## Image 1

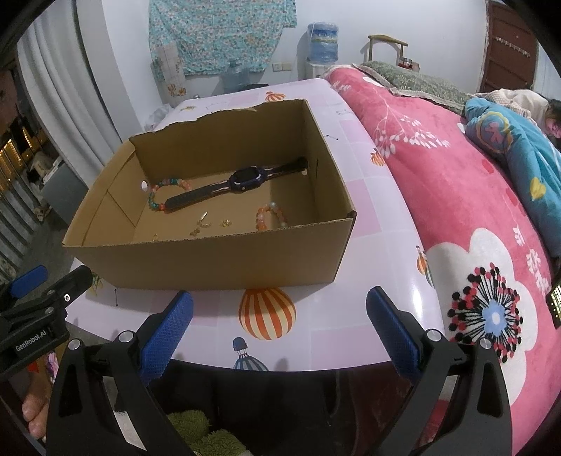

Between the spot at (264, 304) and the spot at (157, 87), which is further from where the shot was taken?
The spot at (157, 87) is farther.
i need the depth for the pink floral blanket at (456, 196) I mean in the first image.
The pink floral blanket at (456, 196) sits about 22.8 cm away.
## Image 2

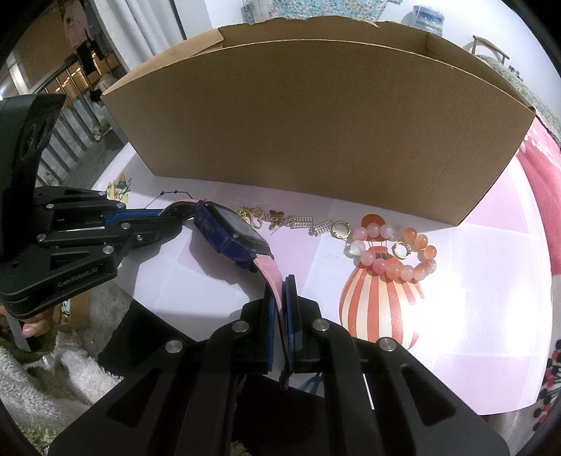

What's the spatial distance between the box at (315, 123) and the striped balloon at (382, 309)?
Approximately 11.1 cm.
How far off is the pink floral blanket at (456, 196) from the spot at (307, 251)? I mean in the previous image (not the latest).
About 25.1 cm apart.
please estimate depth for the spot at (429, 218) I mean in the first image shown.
Roughly 23.4 cm from the viewpoint.
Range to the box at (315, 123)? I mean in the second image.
The camera is 9.9 cm from the box at (315, 123).
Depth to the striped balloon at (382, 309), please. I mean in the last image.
About 11.2 cm from the camera.
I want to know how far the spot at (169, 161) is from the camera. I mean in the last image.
The depth is 17.0 cm.
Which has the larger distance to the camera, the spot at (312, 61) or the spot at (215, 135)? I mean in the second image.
My answer is the spot at (215, 135).
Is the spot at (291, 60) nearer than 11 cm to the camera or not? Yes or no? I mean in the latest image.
yes
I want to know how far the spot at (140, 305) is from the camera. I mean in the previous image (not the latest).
Roughly 22.7 cm from the viewpoint.
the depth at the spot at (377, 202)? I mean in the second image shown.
The spot at (377, 202) sits about 14.1 cm away.
